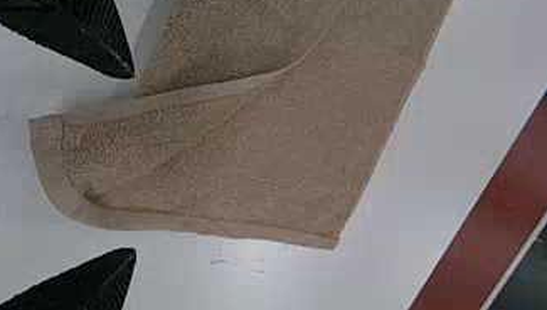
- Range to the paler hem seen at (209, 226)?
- 30.3 centimetres
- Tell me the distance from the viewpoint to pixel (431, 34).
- 33.3 centimetres
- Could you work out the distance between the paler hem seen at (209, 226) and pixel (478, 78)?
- 31.9 centimetres
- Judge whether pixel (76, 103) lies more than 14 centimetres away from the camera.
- Yep
